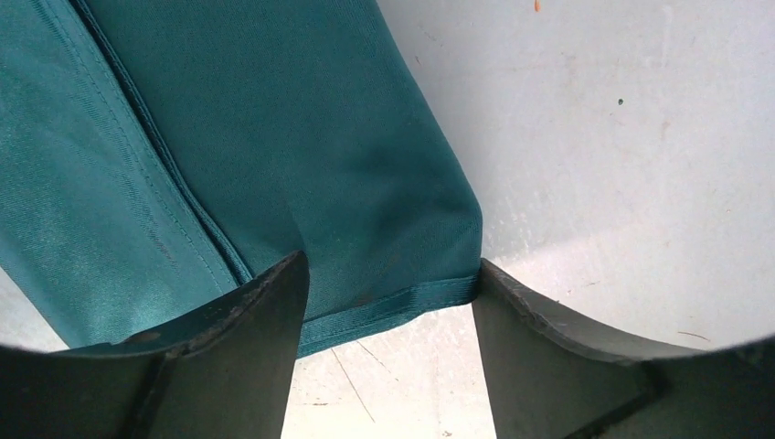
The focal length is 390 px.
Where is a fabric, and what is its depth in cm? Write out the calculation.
Location: (289, 145)
Opposite edges: (15, 177), (464, 177)
Size in the image = 464 - 15 = 449 px
True size ≈ 15.6 cm
Depth = focal length · true size / size in the image = 390 · 15.6 / 449 = 13.6 cm
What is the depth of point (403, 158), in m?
0.14
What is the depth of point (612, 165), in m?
0.14
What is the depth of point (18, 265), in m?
0.15
